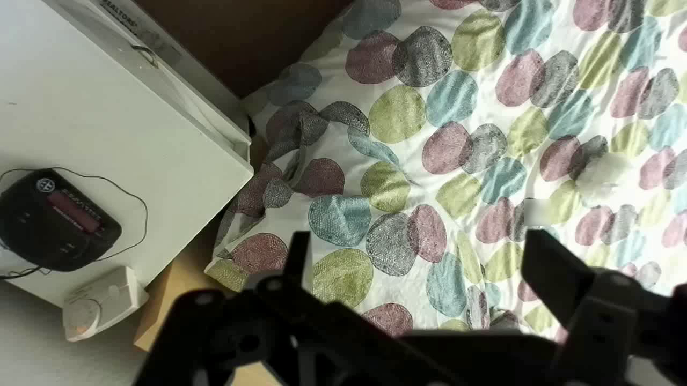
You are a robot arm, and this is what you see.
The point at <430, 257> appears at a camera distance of 107 centimeters.
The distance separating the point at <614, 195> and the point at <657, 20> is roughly 60 centimeters.
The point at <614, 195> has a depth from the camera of 147 centimeters.
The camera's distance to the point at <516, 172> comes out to 131 centimeters.
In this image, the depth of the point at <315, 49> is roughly 113 centimeters.
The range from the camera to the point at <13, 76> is 49 centimeters.
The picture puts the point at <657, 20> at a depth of 122 centimeters.
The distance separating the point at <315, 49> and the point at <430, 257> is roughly 67 centimeters.
